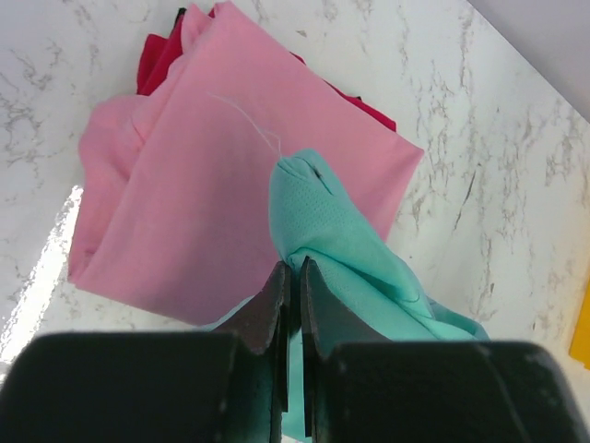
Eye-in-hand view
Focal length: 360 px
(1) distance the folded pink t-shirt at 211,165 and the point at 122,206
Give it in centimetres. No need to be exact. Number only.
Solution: 7
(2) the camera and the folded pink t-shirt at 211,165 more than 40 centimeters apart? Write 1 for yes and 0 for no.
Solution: 0
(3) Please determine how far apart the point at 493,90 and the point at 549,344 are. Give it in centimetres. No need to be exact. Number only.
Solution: 43
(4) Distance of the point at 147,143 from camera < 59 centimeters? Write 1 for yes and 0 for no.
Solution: 1
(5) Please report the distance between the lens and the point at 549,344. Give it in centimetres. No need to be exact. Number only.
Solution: 60
